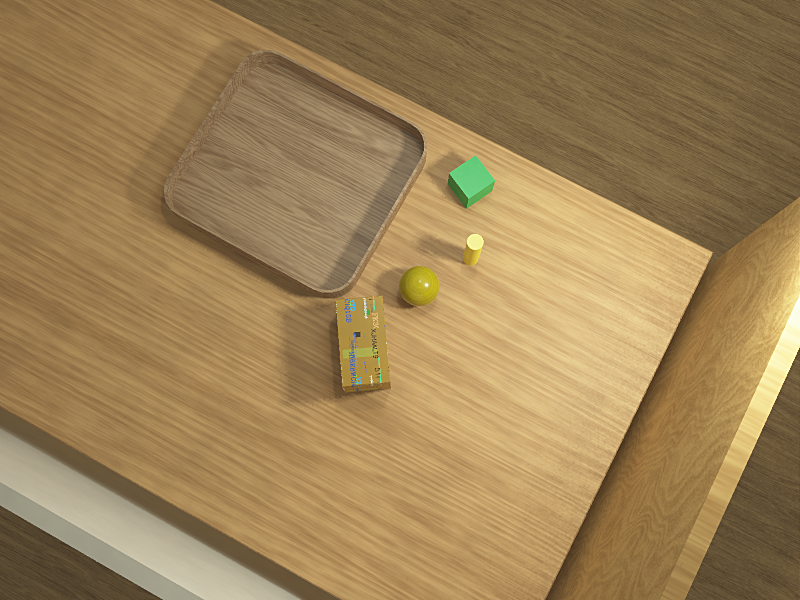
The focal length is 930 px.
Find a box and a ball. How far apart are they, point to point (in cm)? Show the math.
Box: at (362, 344), depth ≈ 123.7 cm
Ball: at (419, 286), depth ≈ 127.0 cm
Offset in the image plane ≈ 10.9 cm
Depth offset = 127.0 - 123.7 = 3.3 cm
Straight-line distance = √(offset in the image plane² + depth offset²) = √(10.9² + 3.3²) = 11.4 cm
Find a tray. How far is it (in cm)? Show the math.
Location: (297, 173)
Edge pixels: (204, 120), (390, 223)
Apparent size = √((390 - 204)² + (223 - 120)²) = 213 px
True size ≈ 31.5 cm
Depth = focal length · true size / apparent size = 930 · 31.5 / 213 = 137.5 cm
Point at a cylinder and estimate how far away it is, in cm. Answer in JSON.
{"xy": [473, 249], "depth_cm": 124.8}
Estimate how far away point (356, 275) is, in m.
1.29
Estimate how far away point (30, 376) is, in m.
1.30
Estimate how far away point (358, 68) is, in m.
2.15
